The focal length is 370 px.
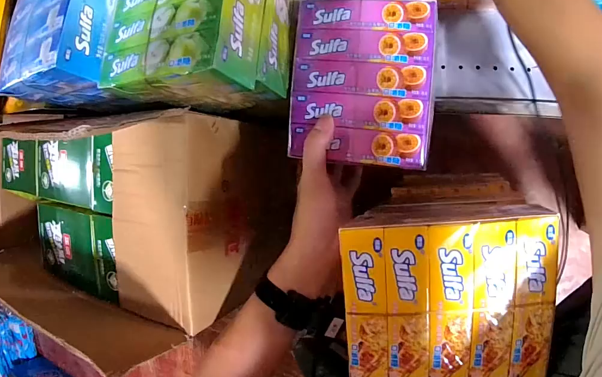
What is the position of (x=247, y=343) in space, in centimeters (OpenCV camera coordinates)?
(-5.4, 15.2, 33.8)

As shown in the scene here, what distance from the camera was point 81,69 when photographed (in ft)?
0.839

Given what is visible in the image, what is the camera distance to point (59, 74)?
24.2 centimetres

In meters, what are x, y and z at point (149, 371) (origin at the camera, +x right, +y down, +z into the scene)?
(-0.450, 0.535, 0.914)

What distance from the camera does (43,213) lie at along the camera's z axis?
18.88 inches

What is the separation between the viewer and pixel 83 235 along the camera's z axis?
0.450 m

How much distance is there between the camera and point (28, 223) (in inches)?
19.42

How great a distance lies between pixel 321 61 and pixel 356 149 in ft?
0.286

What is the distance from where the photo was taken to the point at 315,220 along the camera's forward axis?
1.118 ft

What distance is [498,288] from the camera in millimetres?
212

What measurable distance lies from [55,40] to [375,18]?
0.902 feet

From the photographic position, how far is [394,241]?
23.6 cm

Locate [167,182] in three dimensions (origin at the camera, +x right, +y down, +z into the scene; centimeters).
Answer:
(-13.7, -0.5, 35.8)

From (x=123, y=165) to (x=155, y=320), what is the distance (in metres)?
0.181

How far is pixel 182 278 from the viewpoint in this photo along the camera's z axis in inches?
13.99
